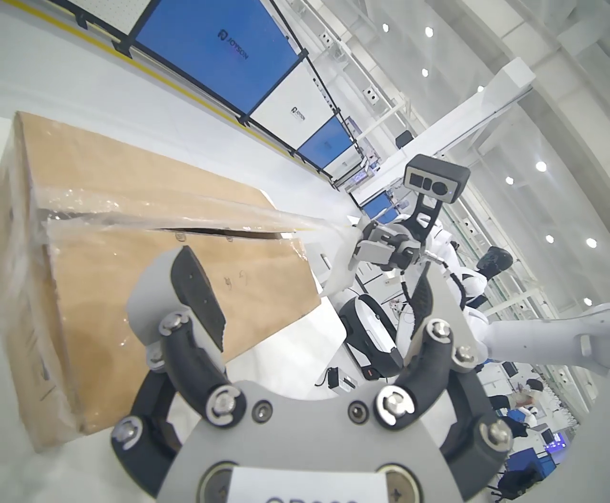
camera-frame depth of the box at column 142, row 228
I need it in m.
0.19 metres
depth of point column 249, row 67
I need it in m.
2.36 metres
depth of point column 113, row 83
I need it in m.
1.38 metres
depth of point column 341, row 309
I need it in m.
2.09 metres
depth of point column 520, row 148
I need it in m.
6.58 metres
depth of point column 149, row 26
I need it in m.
1.62 metres
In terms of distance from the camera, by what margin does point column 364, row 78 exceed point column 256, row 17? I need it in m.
5.10 metres
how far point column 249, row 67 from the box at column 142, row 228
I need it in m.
2.97 metres
